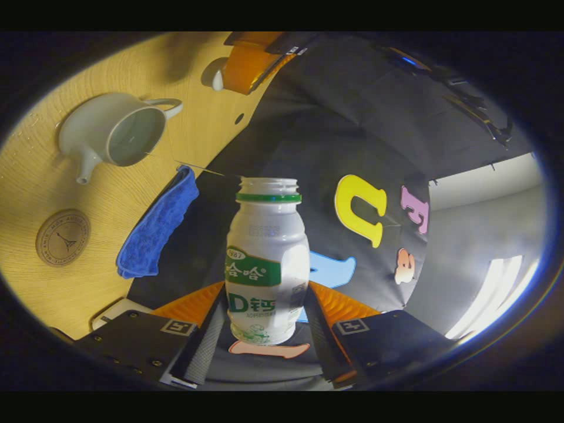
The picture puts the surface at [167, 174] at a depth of 33.2 cm.
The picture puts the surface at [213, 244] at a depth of 49.5 cm.
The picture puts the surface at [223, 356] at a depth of 35.0 cm.
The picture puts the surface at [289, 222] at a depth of 11.2 cm.
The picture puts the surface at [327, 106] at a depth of 72.2 cm.
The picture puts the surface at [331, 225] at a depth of 63.5 cm.
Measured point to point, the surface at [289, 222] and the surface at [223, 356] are 50.4 cm apart.
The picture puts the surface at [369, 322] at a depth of 7.4 cm.
